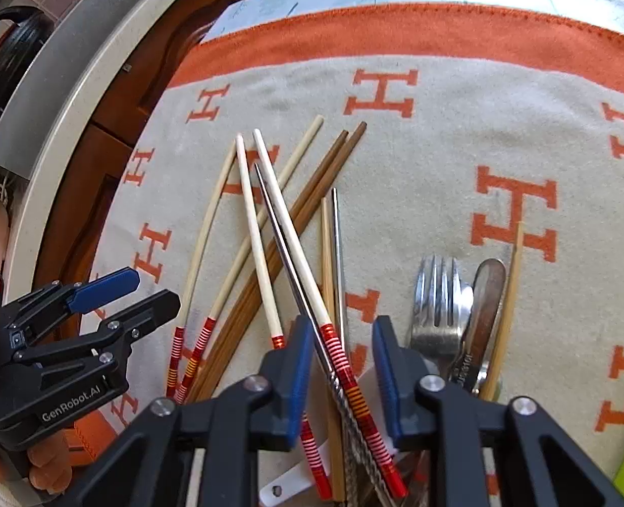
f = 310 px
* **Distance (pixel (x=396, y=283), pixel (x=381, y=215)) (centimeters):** 4
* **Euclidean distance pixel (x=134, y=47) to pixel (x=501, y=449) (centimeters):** 53
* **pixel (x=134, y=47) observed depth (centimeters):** 31
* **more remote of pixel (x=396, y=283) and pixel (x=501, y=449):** pixel (x=396, y=283)
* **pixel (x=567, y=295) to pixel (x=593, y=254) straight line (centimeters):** 3
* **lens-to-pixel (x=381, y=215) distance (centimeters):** 16
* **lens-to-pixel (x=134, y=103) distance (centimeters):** 37
